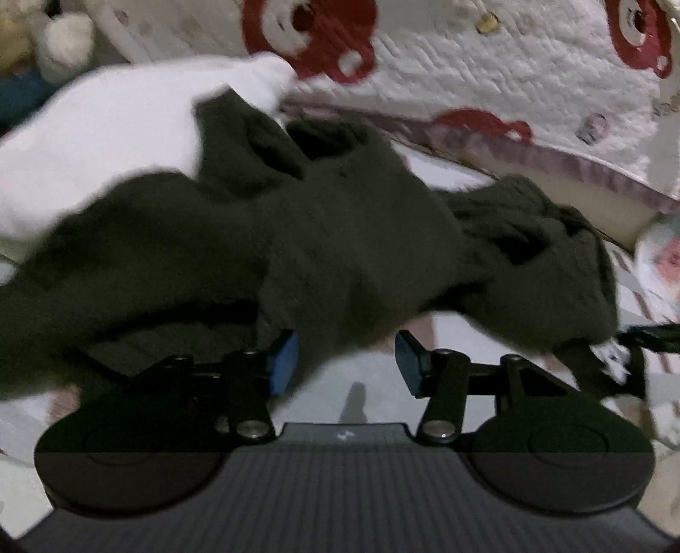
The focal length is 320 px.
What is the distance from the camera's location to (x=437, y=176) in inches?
16.84

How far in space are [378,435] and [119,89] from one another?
373 mm

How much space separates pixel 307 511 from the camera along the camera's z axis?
41 mm

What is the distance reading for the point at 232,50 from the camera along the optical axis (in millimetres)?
391

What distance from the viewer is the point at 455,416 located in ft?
0.215

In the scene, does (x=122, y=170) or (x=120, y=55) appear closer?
(x=122, y=170)

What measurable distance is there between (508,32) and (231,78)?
0.407 m

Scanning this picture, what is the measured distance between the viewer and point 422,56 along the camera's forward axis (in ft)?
1.279

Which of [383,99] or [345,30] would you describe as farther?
[383,99]

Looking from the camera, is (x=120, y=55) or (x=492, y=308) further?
(x=120, y=55)

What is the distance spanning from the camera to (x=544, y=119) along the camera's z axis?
1.394 feet

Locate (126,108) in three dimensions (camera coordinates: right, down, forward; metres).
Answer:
(-0.195, -0.143, 0.213)

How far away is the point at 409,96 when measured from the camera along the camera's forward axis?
1.437 feet

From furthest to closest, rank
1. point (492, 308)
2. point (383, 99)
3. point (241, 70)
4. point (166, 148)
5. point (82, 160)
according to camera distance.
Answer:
point (383, 99) > point (241, 70) > point (492, 308) > point (166, 148) > point (82, 160)

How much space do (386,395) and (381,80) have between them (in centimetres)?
43.2

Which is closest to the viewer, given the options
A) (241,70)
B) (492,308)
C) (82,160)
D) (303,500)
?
(303,500)

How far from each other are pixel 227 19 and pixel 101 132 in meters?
0.315

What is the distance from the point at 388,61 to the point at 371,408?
1.484 feet

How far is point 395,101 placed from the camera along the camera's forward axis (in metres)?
0.446

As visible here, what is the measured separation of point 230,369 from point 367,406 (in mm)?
126

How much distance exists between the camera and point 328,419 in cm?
17.5

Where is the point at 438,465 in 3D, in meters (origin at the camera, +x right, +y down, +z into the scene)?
(0.018, 0.038, 0.051)

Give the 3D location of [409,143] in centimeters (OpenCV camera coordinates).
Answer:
(10.8, -20.0, 48.1)
